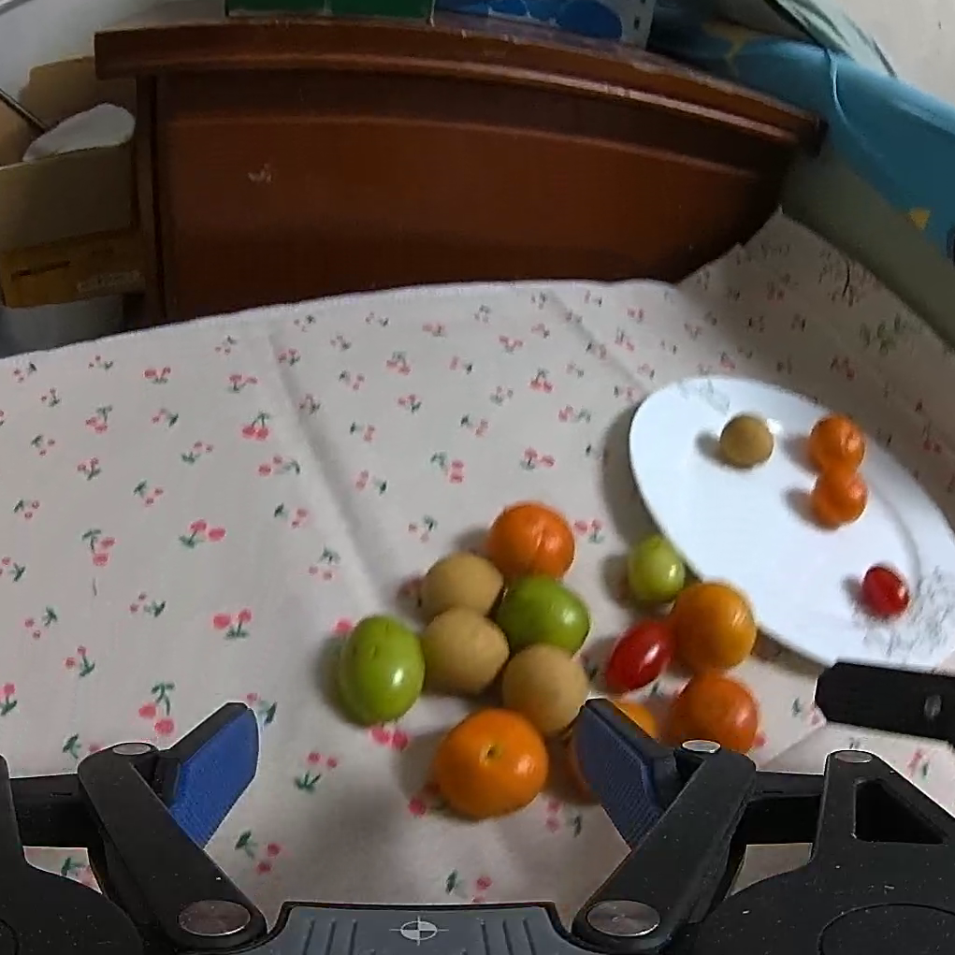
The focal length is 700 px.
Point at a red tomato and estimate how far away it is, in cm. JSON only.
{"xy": [644, 649], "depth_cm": 23.7}
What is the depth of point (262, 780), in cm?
20.3
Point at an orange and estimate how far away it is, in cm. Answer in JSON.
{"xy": [489, 767], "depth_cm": 19.1}
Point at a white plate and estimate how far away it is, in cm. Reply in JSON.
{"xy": [738, 527], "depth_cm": 30.6}
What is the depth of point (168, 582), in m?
0.248
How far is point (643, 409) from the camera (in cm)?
34.2
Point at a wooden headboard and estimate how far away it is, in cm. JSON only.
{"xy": [307, 155], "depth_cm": 36.6}
